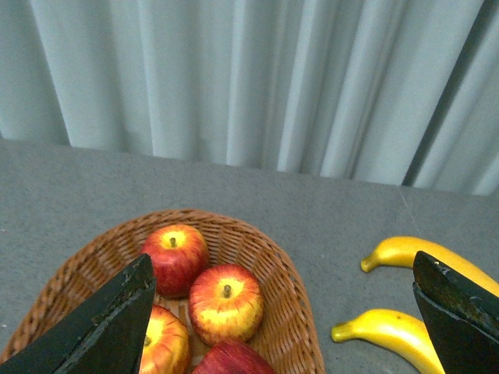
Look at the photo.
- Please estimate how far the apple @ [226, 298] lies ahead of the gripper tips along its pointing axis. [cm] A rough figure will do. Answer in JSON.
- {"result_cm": 11}
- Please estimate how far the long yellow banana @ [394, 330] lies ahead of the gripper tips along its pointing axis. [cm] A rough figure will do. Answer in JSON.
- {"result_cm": 12}
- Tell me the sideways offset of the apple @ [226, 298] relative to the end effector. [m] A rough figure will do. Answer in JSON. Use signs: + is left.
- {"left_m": 0.03}
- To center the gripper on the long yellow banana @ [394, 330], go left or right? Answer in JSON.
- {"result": "right"}
